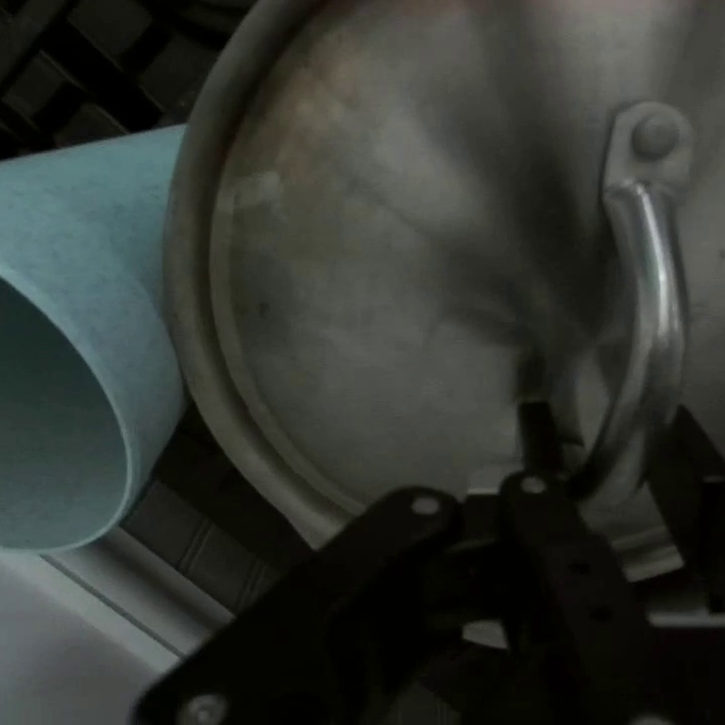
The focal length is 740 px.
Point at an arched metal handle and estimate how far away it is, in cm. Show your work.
Position in the image: (648, 154)
Edge pixels: (618, 504), (661, 103)
Apparent size = √((661 − 618)² + (504 − 103)²) = 403 px
Physical size ≈ 8.3 cm
Depth = focal length × physical size ÷ apparent size = 740 × 8.3 ÷ 403 = 15.2 cm
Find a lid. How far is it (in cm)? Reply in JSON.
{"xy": [402, 255], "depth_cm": 16.2}
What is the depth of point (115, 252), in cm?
16.2
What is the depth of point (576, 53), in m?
0.144
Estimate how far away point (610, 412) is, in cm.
15.2
